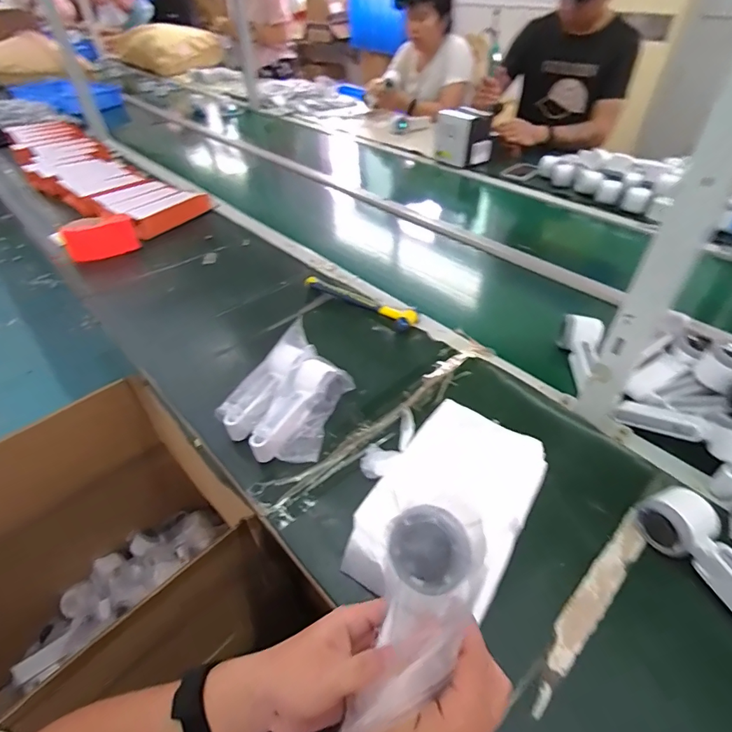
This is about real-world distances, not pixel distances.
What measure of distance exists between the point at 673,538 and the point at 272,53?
2795 mm

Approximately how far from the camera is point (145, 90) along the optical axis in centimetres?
226.7

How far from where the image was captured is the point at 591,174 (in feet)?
3.85

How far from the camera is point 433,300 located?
2196 mm

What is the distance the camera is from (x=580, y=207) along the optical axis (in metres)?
1.18

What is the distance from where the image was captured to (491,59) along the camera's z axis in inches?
51.79

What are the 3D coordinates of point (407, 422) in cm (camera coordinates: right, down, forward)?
(5.3, 7.1, 54.0)

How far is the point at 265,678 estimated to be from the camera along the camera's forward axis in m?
0.32

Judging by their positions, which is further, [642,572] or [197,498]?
[197,498]

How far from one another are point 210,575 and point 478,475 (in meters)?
0.40

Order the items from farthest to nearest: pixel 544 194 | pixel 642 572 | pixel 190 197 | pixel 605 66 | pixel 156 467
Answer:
pixel 605 66 → pixel 544 194 → pixel 190 197 → pixel 156 467 → pixel 642 572

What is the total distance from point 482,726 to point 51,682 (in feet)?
1.61

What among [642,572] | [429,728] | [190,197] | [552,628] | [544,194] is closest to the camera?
[429,728]

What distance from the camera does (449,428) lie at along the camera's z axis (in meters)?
0.55

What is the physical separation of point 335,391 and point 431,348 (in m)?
0.20

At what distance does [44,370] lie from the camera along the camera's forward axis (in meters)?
1.79

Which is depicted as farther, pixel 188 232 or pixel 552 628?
pixel 188 232

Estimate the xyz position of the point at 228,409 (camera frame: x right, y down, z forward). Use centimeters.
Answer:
(-18.7, 5.9, 58.0)

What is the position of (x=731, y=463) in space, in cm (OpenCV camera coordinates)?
(43.5, 11.6, 50.9)

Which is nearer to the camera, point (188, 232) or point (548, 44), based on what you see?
point (188, 232)

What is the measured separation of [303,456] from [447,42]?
192.0cm

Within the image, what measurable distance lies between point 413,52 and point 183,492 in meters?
1.93

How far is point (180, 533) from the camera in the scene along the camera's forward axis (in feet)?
3.53
